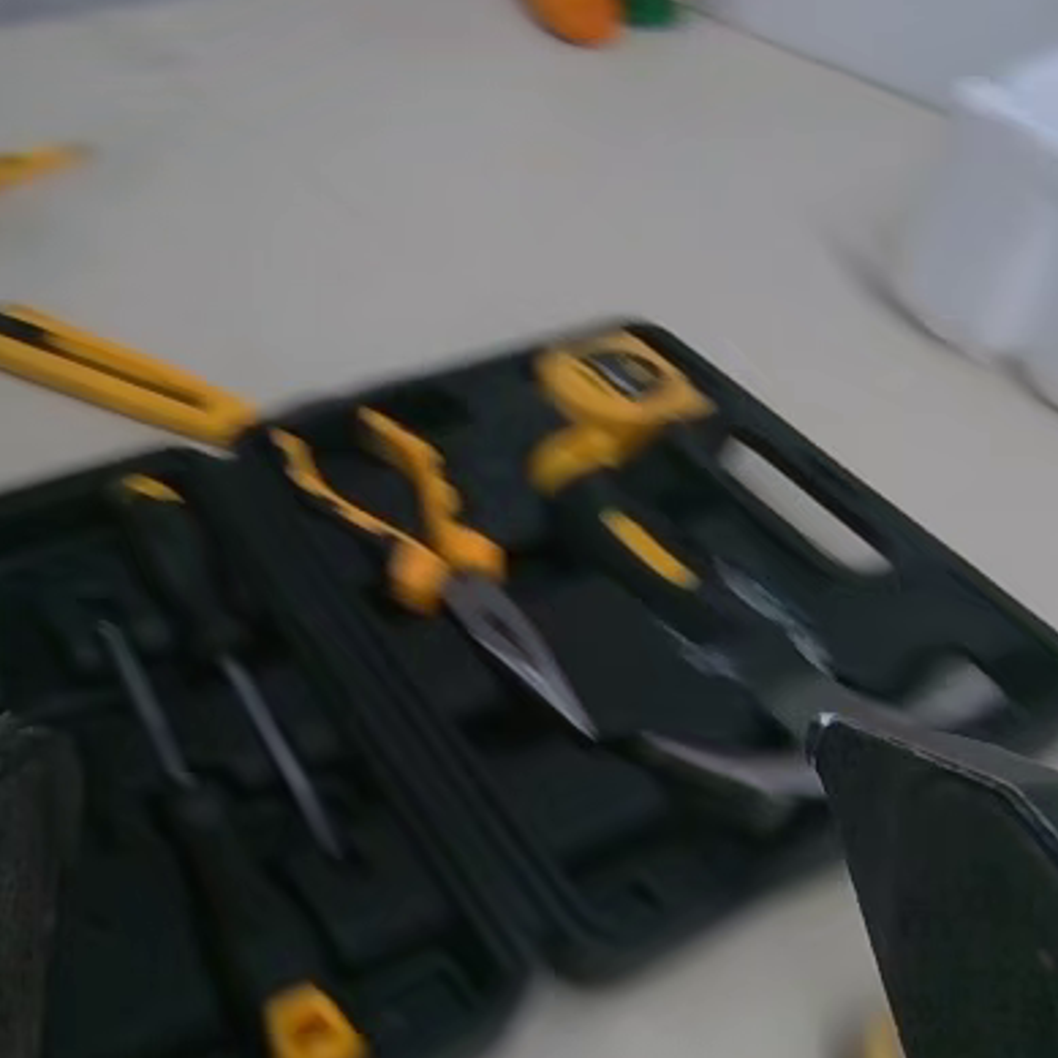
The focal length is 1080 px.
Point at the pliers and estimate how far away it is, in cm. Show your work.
Location: (450, 567)
Endpoints: (402, 608), (485, 537)
Size in the image = sqrt((485 - 402)^2 + (608 - 537)^2) = 109 px
Physical size: about 3.5 cm
Depth = focal length * physical size / size in the image = 1080 * 3.5 / 109 = 34.7 cm
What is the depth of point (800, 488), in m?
0.376
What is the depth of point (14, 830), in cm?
8.3
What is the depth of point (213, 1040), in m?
0.244
